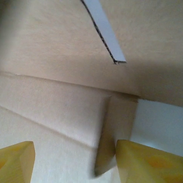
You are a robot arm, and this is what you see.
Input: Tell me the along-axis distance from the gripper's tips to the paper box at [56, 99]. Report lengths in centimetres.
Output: 7.3 centimetres
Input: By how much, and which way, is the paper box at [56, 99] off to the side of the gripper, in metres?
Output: left by 0.018 metres
